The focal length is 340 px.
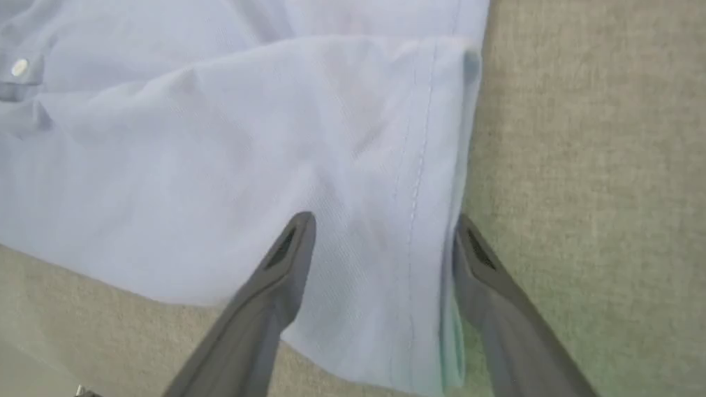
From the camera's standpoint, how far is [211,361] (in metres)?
0.064

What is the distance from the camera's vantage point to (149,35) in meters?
0.180

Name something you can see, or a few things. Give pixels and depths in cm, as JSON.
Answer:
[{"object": "hem", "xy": [425, 158], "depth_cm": 10.3}]

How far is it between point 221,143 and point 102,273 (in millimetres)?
98

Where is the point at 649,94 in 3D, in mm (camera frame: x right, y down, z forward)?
(90, -32, 94)

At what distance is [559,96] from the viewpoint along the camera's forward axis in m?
0.104

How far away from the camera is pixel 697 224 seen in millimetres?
86

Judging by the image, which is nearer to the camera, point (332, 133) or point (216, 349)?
point (216, 349)

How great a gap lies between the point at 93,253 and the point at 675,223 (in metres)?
0.243

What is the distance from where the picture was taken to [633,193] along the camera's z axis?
94 mm

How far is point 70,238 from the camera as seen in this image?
0.627ft

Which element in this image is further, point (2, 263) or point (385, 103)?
point (2, 263)

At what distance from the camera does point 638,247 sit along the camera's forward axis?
0.303 feet

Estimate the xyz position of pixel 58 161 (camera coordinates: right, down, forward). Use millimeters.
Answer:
(-161, -21, 196)

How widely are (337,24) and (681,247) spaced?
0.445ft

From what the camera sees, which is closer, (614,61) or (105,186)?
(614,61)

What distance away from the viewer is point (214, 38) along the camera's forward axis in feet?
0.528

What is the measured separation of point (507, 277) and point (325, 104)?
79mm
